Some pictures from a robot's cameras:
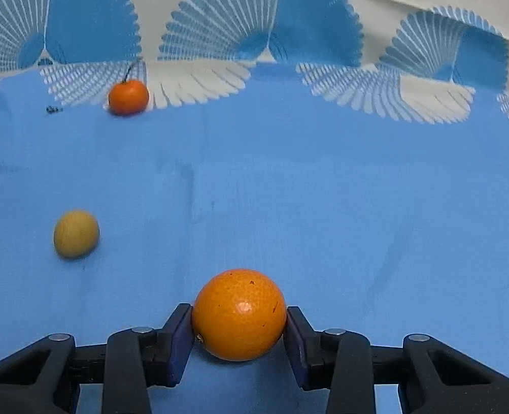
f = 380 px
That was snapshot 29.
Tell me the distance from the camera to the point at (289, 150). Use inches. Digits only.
11.9
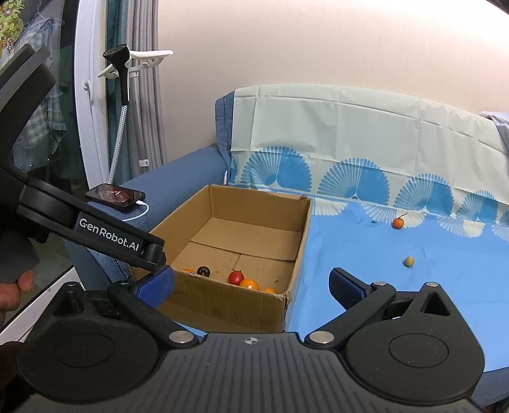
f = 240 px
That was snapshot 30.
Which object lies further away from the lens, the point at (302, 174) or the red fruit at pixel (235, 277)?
point at (302, 174)
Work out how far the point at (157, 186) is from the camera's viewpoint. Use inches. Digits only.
23.2
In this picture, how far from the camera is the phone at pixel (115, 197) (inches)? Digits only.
18.7
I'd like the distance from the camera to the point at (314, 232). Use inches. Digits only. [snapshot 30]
26.4
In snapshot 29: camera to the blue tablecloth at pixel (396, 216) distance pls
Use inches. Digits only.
9.6
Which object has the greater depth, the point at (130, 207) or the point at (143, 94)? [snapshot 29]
point at (143, 94)
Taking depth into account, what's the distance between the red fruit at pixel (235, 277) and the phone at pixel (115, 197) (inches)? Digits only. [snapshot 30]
12.6
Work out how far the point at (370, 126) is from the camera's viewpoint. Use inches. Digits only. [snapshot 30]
29.0
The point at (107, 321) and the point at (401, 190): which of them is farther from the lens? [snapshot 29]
point at (401, 190)
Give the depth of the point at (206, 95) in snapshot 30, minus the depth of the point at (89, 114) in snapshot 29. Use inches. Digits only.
27.6
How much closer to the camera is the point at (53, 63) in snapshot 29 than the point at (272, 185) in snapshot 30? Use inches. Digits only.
18.4
